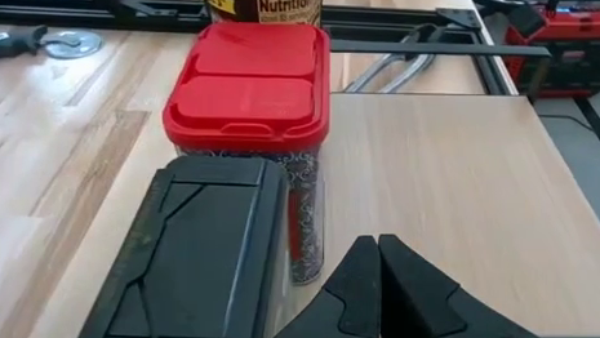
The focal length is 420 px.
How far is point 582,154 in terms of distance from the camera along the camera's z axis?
1678 millimetres

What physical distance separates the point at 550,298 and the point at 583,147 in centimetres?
191.2

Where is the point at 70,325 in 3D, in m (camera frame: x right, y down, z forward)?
(-0.169, 0.117, 0.322)

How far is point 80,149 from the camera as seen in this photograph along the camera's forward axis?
46.5cm

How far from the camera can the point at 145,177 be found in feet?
1.418

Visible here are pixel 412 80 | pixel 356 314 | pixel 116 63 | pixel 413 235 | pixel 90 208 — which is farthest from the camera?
pixel 116 63

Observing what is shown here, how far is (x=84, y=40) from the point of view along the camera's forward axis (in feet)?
2.071

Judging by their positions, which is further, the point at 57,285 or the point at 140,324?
the point at 57,285

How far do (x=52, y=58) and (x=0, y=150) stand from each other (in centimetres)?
18.7

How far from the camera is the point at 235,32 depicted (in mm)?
154

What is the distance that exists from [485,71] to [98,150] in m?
0.481

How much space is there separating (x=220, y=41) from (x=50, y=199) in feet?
1.122

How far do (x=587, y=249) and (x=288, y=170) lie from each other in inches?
5.92

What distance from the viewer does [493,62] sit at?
1.825 feet

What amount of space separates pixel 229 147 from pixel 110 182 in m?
0.349

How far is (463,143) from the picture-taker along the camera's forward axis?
0.235m

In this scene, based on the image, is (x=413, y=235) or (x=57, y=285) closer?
(x=413, y=235)

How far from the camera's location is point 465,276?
0.173 metres

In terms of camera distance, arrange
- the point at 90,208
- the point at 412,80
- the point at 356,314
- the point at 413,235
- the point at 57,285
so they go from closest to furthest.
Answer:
the point at 356,314 < the point at 413,235 < the point at 57,285 < the point at 90,208 < the point at 412,80

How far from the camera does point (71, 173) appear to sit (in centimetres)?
43.9

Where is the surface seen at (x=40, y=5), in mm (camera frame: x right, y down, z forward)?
(-405, -256, 706)

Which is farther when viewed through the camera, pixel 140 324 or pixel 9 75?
pixel 9 75

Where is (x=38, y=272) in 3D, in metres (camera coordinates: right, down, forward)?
(-0.210, 0.084, 0.356)
